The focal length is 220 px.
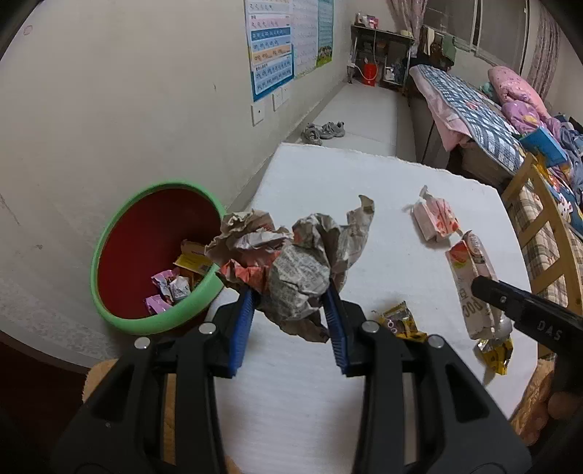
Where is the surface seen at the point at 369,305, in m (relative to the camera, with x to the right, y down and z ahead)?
(0.092, 0.088, 0.239)

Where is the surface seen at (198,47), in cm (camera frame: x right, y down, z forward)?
(-23.4, -46.1, 38.8)

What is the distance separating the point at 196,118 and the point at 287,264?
580 mm

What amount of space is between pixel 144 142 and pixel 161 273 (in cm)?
29.1

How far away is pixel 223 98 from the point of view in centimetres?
57.5

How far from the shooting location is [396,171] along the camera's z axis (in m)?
0.379

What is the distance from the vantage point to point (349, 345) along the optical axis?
0.069 m

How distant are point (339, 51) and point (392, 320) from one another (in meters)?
2.070

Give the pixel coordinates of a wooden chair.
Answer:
(558, 234)

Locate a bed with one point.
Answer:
[473,106]

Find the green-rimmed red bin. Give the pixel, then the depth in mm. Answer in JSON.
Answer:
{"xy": [109, 255], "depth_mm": 280}

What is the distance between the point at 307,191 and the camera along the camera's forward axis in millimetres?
349

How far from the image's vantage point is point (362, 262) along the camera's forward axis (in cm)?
27.4

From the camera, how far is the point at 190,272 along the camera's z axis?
0.396 meters

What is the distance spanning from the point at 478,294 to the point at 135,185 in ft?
1.952

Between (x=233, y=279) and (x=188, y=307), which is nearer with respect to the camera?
(x=233, y=279)

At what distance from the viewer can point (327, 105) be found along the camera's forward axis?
5.153 feet

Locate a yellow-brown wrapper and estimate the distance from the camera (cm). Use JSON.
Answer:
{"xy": [400, 322], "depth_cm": 20.3}

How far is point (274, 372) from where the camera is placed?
0.646 ft

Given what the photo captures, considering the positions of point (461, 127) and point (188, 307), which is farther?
point (461, 127)
